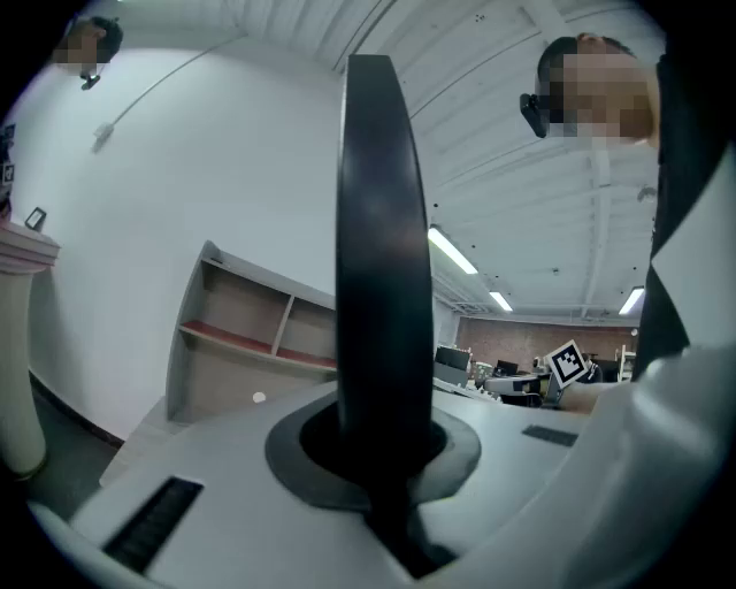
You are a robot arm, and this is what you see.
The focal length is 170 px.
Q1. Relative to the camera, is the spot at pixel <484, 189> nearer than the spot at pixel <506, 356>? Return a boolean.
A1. true

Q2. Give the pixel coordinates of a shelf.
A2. <253, 335>

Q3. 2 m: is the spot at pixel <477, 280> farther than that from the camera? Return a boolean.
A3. true

